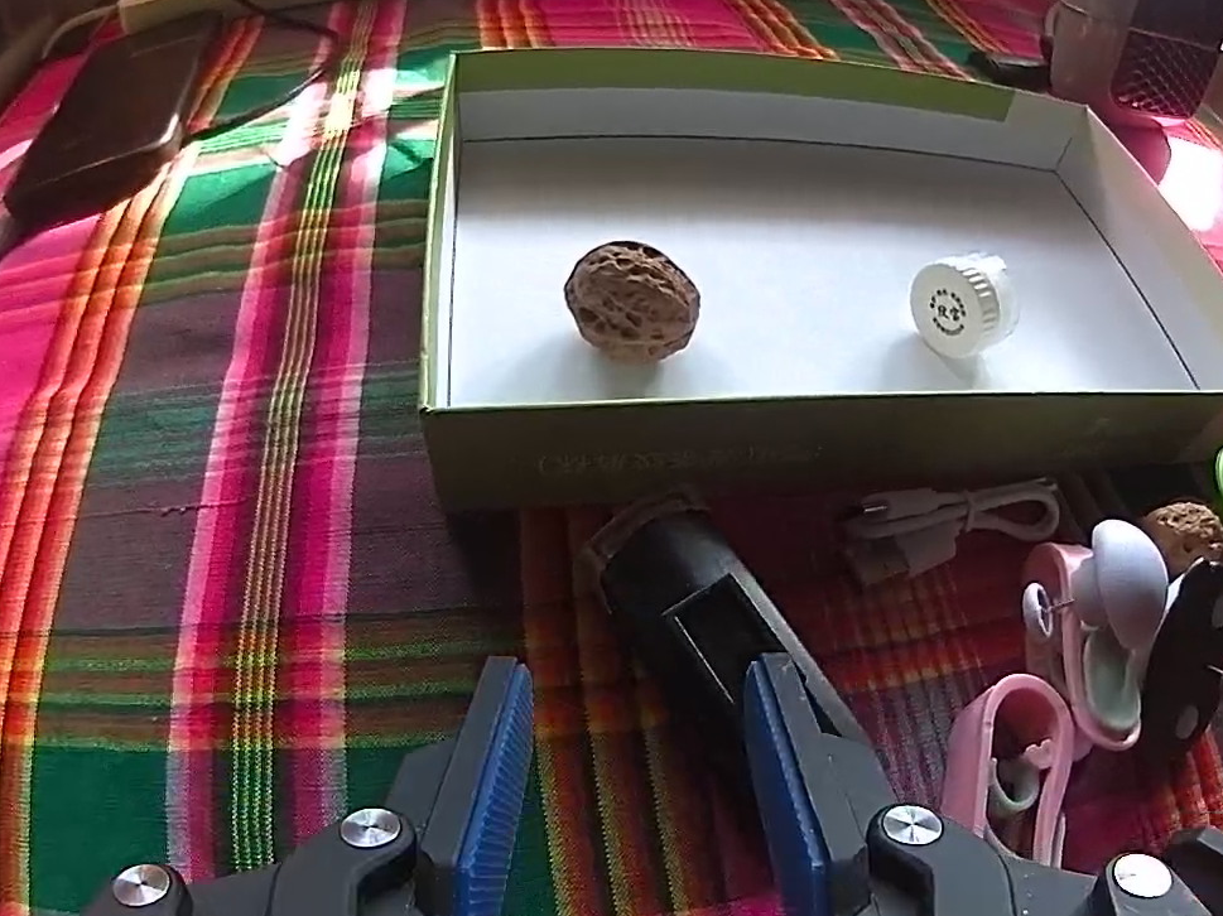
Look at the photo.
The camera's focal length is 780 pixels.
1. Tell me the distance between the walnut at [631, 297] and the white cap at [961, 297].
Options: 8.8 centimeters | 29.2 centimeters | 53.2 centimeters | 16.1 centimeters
8.8 centimeters
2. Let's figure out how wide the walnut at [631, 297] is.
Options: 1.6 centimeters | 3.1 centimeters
3.1 centimeters
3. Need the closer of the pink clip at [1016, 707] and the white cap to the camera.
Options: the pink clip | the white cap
the pink clip
